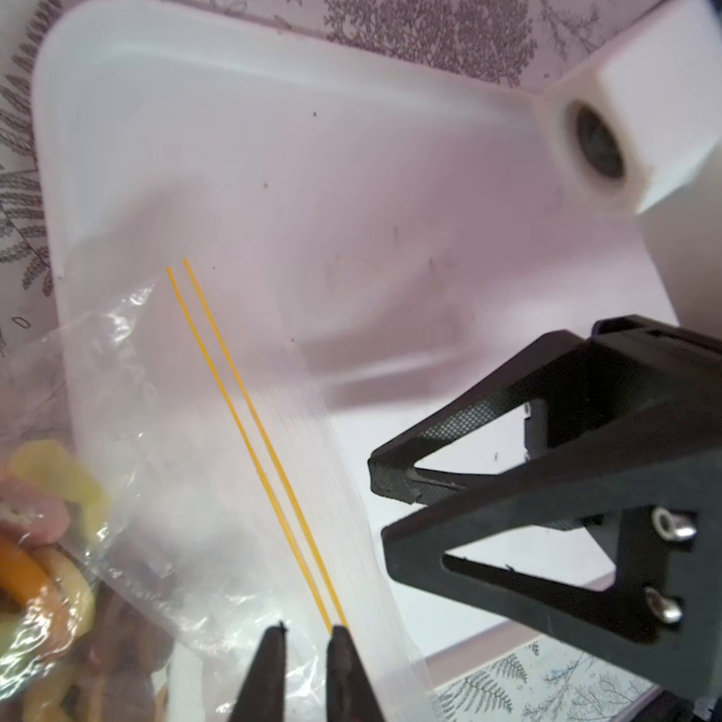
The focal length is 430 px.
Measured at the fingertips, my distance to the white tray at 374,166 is 0.167 meters.
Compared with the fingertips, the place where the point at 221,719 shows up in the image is lower.
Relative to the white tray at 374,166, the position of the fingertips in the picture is lower.
